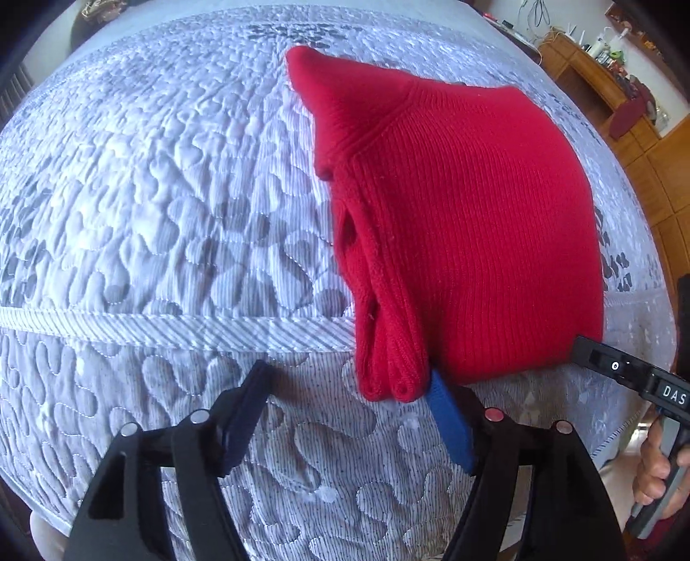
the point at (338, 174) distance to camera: 11.3 centimeters
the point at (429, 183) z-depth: 11.7 centimeters
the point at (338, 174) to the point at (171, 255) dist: 9.4 centimeters
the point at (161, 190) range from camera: 12.8 centimeters
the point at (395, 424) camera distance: 11.2 centimeters
